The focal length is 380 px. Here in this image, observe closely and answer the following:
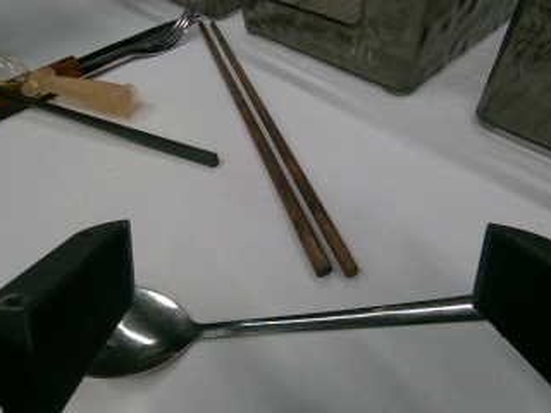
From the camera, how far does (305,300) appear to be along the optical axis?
0.472ft

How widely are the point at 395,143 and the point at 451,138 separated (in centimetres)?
2.8

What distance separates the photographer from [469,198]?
0.546 ft

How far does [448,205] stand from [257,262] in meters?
0.09

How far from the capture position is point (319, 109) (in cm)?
22.0

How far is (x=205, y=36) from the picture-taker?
0.952 feet

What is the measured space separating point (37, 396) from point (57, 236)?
0.463 feet

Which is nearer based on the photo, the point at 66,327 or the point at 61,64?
the point at 66,327

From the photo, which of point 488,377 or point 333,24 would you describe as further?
point 333,24

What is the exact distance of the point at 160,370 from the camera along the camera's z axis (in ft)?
0.43

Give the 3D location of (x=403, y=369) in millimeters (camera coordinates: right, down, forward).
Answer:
(42, 54, 125)

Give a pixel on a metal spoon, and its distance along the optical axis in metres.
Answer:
[245, 329], 0.138 metres

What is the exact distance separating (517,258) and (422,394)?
6.3cm

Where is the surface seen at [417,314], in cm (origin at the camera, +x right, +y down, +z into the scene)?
(5.1, 3.9, 13.6)

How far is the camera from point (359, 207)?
0.558 ft

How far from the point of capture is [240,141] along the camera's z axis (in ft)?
0.69

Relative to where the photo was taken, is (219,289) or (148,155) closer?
(219,289)

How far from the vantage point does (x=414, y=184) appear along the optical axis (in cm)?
17.5
